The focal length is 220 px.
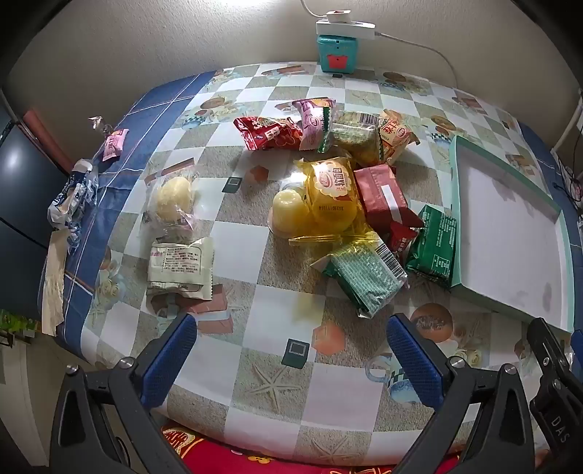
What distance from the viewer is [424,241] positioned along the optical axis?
181 millimetres

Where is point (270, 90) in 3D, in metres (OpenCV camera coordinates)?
(-0.038, -0.298, 0.338)

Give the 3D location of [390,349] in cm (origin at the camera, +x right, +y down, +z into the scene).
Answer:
(8.9, 8.8, 17.1)

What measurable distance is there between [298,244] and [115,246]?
0.841ft

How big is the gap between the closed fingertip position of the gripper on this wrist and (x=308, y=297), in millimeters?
70

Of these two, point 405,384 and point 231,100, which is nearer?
point 405,384

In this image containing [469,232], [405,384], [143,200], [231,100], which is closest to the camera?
[405,384]

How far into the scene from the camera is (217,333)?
192 mm

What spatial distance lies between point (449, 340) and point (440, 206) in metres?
0.15

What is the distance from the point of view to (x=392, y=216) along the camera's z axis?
185 mm

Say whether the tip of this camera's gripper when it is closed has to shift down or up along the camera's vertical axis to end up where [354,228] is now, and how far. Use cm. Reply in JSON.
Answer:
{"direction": "up", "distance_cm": 5.4}

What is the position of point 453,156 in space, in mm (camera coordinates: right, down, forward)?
(216, -125, 218)

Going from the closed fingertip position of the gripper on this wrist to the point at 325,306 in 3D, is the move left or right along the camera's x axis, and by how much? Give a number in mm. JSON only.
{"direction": "right", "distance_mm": 32}

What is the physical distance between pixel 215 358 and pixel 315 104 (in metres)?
0.32

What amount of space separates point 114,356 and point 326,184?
0.30 meters

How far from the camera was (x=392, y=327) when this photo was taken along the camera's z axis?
0.10m

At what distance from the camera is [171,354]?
0.08m

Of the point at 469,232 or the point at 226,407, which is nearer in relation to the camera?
the point at 226,407

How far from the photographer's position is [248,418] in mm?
157

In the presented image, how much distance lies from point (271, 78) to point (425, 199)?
38.2 cm

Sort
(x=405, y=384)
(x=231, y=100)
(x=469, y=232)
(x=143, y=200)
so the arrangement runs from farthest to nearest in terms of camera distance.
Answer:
(x=231, y=100) > (x=143, y=200) > (x=469, y=232) > (x=405, y=384)

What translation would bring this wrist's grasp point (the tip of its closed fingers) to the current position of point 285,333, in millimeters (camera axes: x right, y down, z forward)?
(-4, 38, 57)

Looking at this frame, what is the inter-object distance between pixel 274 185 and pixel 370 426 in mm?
267

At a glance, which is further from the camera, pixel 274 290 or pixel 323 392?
pixel 274 290

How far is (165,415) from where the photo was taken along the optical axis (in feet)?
0.52

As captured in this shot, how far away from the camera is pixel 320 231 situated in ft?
0.64

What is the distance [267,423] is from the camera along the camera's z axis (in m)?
0.15
